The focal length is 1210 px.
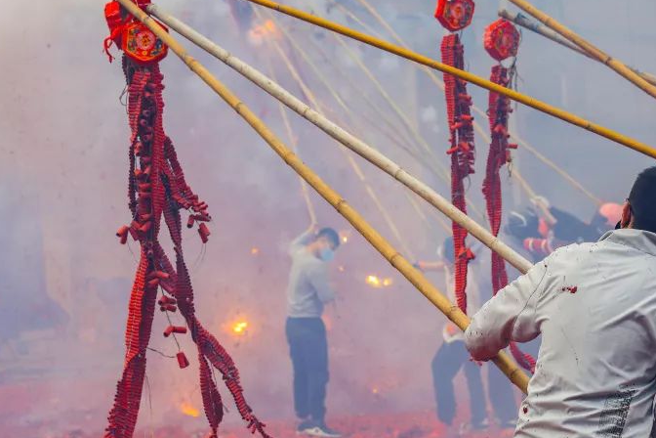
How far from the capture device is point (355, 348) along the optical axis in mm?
16667

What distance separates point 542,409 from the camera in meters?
3.37

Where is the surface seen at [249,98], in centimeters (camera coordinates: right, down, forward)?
(-117, -179, 1801)

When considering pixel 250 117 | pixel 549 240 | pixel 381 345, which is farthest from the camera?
pixel 381 345

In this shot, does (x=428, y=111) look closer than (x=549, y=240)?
No

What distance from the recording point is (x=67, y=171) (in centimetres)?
2003

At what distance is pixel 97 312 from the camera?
20514 millimetres

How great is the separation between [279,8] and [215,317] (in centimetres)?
1314

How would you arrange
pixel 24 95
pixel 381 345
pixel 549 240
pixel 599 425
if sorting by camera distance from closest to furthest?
pixel 599 425, pixel 549 240, pixel 381 345, pixel 24 95

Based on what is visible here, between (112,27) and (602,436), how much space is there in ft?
8.99

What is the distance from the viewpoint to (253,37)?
17386mm

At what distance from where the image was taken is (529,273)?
138 inches

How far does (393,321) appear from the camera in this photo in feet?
56.3

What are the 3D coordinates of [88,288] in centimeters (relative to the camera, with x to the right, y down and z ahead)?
(-402, 117, 2054)

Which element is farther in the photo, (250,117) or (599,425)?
(250,117)

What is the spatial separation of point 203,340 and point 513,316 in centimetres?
180

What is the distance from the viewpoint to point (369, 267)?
18.0 meters

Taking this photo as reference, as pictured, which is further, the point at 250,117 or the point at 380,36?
the point at 380,36

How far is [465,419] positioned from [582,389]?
9010 mm

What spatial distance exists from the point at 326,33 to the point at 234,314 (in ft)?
14.2

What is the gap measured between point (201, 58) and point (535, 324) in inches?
588

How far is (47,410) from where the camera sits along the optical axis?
14.8m

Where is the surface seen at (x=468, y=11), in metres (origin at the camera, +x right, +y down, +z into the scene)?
(0.70, -1.04, 6.04)
